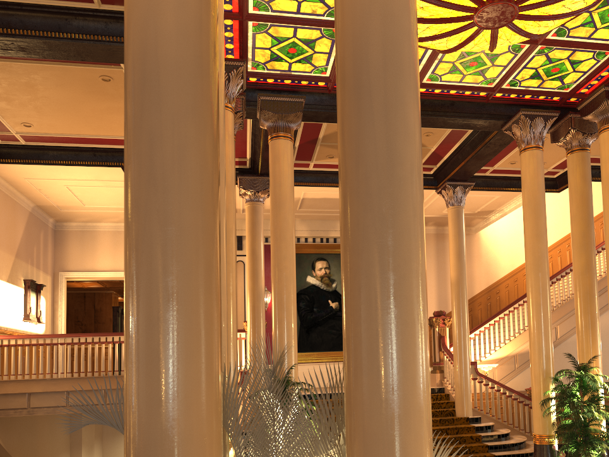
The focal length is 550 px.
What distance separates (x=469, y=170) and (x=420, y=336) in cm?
962

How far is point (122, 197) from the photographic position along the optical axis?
13.9m

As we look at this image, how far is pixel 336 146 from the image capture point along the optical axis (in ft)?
35.2

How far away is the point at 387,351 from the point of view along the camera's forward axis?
2.00 m

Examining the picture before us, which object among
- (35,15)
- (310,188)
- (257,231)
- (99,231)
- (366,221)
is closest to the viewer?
(366,221)

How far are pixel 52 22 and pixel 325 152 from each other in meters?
5.21

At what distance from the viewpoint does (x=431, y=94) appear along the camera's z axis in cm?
878

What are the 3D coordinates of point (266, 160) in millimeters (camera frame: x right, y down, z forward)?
(-689, -1209, 10525)

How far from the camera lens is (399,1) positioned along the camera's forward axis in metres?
2.36

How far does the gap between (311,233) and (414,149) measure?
13.7 meters

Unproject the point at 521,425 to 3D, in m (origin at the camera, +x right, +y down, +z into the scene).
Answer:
(4.66, 4.12, 10.79)

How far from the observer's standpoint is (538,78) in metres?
8.35

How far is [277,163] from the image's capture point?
8.13 m

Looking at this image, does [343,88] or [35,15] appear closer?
[343,88]

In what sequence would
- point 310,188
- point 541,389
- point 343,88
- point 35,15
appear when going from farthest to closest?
point 310,188
point 541,389
point 35,15
point 343,88

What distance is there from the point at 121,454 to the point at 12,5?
16442 mm

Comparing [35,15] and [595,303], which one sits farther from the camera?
[595,303]

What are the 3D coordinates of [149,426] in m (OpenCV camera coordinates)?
(-0.53, 0.68, 1.86)

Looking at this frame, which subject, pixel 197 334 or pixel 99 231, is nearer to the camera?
pixel 197 334

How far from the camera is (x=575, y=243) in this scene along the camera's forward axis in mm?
8461

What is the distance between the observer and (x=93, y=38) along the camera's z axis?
707 centimetres

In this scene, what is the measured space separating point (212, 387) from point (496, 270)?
53.4 ft

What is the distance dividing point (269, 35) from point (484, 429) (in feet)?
26.3
